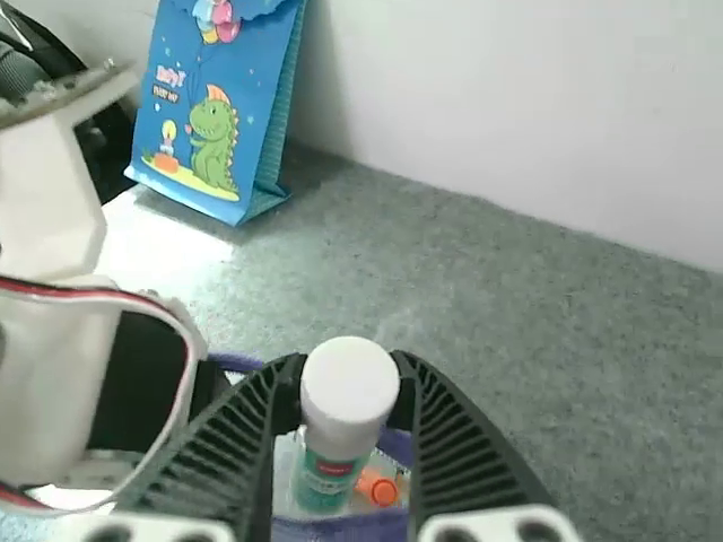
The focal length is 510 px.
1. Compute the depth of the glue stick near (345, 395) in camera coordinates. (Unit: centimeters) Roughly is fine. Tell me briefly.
The estimated depth of the glue stick near (345, 395) from the camera is 11 cm.
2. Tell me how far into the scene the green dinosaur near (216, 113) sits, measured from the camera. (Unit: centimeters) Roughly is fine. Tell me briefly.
Looking through the camera, the green dinosaur near (216, 113) is about 57 cm away.
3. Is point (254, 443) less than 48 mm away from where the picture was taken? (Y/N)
N
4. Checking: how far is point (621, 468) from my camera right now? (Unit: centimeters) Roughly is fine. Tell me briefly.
From where the picture was taken, point (621, 468) is about 31 cm away.
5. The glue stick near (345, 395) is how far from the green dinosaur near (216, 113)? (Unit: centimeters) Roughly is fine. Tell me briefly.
distance from the green dinosaur near (216, 113) to the glue stick near (345, 395) is roughly 53 cm
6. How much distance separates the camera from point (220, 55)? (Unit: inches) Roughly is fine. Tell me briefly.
Point (220, 55) lies at roughly 22 in from the camera.
